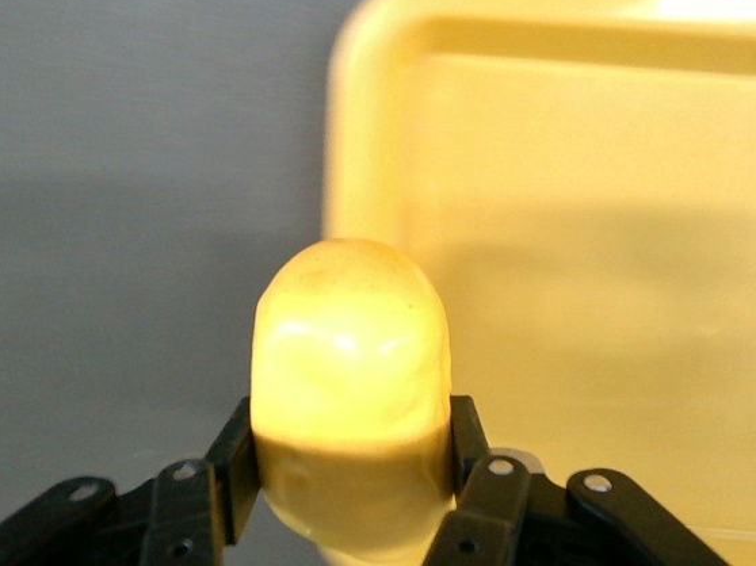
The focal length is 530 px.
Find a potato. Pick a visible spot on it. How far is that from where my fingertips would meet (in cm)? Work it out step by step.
Where the fingertips would meet: at (358, 445), depth ≈ 16.4 cm
Potato: at (350, 363), depth ≈ 11.9 cm
Forward = object depth - fingertip depth = 11.9 - 16.4 = -4.5 cm
Right of the fingertips ≈ 0.1 cm
Down from the fingertips ≈ -3.6 cm
Distance = sqrt(forward^2 + right^2 + down^2) = sqrt((-4.5)^2 + 0.1^2 + (-3.6)^2) = 5.8 cm
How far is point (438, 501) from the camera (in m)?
0.131
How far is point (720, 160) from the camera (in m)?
0.216
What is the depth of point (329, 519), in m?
0.129
